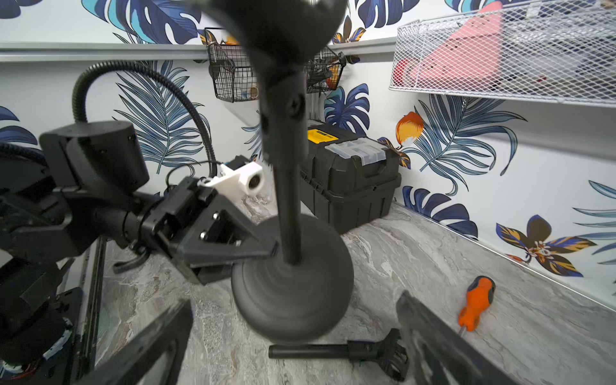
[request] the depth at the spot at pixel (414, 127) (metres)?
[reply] Around 0.579 metres
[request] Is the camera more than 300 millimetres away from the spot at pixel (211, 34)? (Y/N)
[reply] Y
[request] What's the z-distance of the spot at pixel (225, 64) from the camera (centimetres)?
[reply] Around 57.9 centimetres
